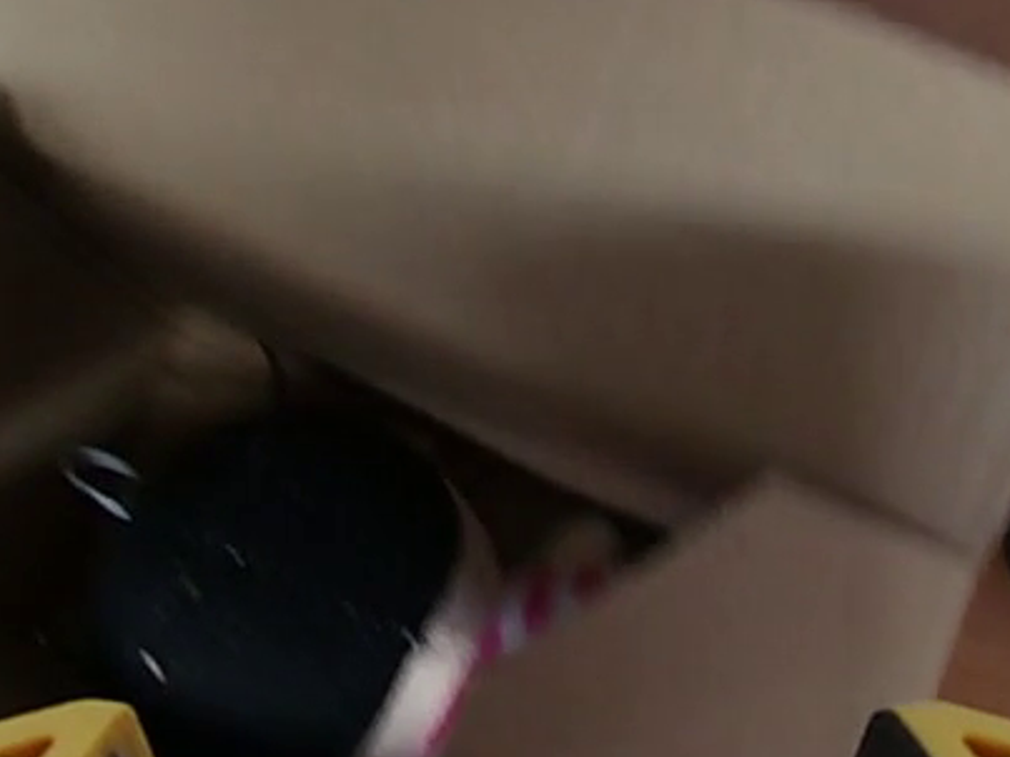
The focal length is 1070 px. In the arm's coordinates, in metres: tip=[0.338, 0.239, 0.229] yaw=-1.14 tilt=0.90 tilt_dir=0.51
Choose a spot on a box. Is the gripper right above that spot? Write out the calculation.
Box: at (557, 136)
Where the gripper would land: (574, 721)
Error right in the image ≈ -0.001 m
Error up in the image ≈ 0.085 m
Image right, in the arm's axes = (cos(yaw), sin(yaw)) = (cos(-1.14), sin(-1.14)) = (0.418, -0.909)
Image up, in the arm's axes = (-sin(yaw), cos(yaw)) = (0.909, 0.418)
Move = error right * image right + error up * image up = -0.001 * (0.418, -0.909) + 0.085 * (0.909, 0.418) = (0.077, 0.036) m
Goal = tip + move = (0.338, 0.239) + (0.077, 0.036) = (0.415, 0.275) m
Distance to move = sqrt(0.077^2 + 0.036^2) = 0.085 m
Lined up (within 0.02 m)? 0.085 >= 0.02, so no
